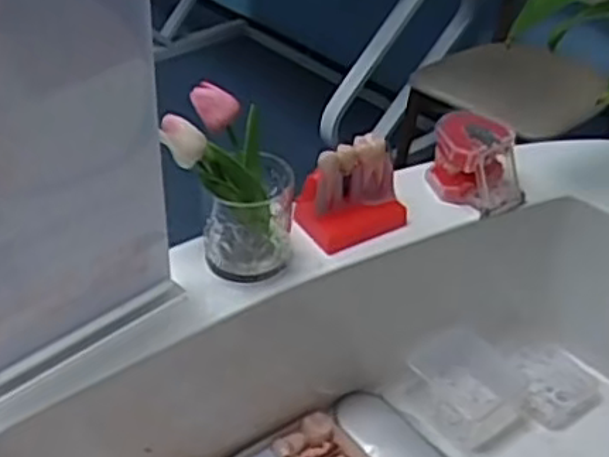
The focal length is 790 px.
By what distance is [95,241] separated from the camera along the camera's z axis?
61.3 cm

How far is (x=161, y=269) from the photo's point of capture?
0.680 metres

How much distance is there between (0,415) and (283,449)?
0.975 ft

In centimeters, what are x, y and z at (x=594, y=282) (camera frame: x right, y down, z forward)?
(29.3, 5.4, 83.1)

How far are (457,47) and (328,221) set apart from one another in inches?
71.94

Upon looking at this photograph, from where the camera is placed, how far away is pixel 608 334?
0.847 m

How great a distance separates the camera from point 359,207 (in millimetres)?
754

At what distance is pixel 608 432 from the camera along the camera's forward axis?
83.4 cm

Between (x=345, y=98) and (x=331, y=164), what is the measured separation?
1.774 meters

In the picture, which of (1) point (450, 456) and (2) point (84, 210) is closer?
(2) point (84, 210)

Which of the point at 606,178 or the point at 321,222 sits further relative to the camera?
the point at 606,178

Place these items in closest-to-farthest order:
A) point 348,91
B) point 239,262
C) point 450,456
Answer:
point 239,262, point 450,456, point 348,91

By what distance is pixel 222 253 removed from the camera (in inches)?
26.94

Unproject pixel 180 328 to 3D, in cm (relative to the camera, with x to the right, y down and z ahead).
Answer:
(-10.4, 8.4, 66.2)

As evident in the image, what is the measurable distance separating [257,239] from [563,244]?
0.335 metres

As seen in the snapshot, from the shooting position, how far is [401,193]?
82.3cm

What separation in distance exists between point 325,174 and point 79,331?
0.257 metres

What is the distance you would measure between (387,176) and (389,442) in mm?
261

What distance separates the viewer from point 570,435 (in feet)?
2.744

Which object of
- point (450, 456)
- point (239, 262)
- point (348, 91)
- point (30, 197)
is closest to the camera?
point (30, 197)

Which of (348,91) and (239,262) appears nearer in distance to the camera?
(239,262)

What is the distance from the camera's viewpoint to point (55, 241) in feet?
1.925

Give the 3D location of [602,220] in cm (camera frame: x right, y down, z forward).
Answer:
(29.2, -0.9, 80.3)
